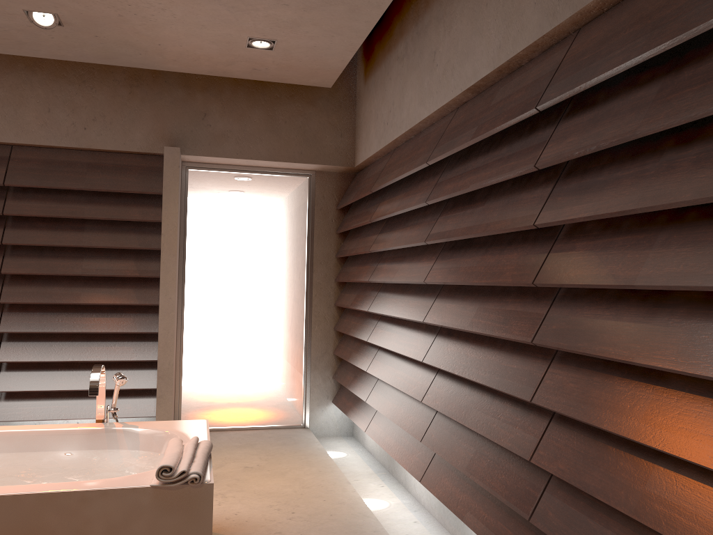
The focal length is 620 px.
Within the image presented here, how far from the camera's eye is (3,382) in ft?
13.0

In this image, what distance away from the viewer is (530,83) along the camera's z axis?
2201 mm

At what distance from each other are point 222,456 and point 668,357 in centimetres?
315

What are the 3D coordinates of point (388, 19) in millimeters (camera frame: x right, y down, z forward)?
(200, -1570, 3906)

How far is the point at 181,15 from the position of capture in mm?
3206

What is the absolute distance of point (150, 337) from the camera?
4.25 meters

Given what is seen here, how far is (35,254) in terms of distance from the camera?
4071mm

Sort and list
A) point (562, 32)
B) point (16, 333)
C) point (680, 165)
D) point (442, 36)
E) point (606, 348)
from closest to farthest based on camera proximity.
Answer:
1. point (680, 165)
2. point (606, 348)
3. point (562, 32)
4. point (442, 36)
5. point (16, 333)

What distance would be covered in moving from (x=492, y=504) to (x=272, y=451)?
6.90 feet

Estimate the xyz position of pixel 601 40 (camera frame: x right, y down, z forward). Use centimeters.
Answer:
(72, -67, 182)

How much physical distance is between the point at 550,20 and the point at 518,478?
1.56m

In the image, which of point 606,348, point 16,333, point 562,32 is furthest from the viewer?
point 16,333

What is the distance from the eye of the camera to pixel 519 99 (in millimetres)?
2204

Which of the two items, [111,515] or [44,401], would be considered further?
[44,401]

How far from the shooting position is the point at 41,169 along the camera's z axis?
409 centimetres

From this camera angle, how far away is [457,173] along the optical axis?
2744mm

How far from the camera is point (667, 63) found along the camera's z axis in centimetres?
159

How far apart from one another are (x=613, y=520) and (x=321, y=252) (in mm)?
3388

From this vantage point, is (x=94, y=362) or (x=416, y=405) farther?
(x=94, y=362)

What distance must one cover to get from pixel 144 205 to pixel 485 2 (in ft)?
8.82

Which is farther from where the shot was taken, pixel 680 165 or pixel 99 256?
pixel 99 256

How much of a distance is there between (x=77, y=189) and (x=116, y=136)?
17.7 inches

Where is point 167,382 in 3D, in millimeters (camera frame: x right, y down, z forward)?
(-1236, 749, 4038)
